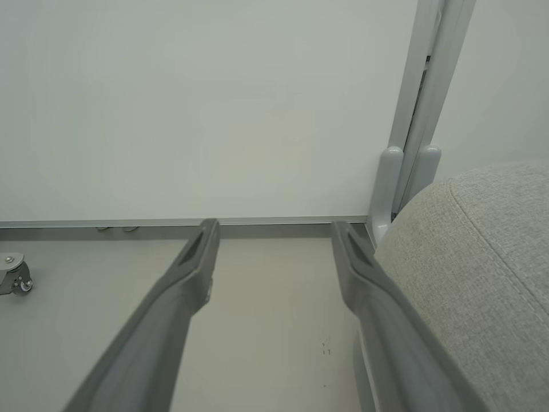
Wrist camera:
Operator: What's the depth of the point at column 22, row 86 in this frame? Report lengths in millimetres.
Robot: Roughly 437 millimetres
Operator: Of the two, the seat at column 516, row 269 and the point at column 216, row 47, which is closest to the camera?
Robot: The seat at column 516, row 269
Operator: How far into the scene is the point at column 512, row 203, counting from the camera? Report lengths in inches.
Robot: Roughly 8.1 inches
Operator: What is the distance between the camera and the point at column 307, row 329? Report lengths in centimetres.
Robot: Roughly 48.4 centimetres
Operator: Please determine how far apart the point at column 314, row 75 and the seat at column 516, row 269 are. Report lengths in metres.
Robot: Roughly 0.372 metres
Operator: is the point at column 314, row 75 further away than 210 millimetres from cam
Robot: Yes
